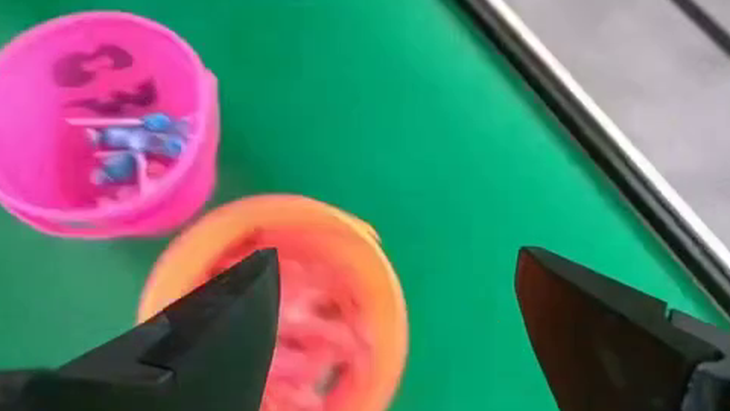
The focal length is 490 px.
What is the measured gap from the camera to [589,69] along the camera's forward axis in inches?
61.42

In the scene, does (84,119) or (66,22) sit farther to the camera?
(84,119)

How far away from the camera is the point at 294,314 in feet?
1.011

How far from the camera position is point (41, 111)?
350mm

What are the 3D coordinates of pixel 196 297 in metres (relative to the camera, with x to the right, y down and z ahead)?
(-0.027, 0.015, 0.080)

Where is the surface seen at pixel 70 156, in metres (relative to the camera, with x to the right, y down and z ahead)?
(-0.234, -0.039, 0.385)

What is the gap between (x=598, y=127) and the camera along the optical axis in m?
0.456

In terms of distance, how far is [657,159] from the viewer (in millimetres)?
1480

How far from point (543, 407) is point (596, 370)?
1.152ft

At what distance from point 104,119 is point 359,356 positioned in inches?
11.17

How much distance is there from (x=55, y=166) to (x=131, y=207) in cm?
13.2

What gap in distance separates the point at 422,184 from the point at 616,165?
0.179 meters

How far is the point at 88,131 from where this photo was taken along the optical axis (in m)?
0.395

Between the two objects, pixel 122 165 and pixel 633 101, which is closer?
pixel 122 165

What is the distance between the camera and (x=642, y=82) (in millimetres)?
1566

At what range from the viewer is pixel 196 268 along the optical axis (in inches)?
12.17

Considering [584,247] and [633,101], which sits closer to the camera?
[584,247]

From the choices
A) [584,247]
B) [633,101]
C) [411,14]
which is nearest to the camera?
[584,247]

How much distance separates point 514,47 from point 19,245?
0.472 m

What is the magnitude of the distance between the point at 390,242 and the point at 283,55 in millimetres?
205

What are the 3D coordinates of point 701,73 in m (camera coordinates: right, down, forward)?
(1.105, -0.432, 1.600)

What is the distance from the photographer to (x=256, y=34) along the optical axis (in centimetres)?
46.7

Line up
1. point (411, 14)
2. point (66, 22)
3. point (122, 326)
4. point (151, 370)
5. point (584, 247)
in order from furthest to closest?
1. point (411, 14)
2. point (584, 247)
3. point (122, 326)
4. point (66, 22)
5. point (151, 370)
